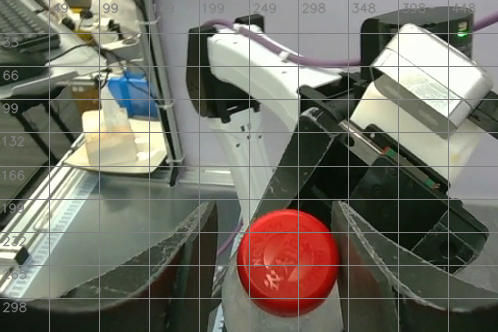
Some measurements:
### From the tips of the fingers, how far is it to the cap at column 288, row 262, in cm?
3.0 centimeters

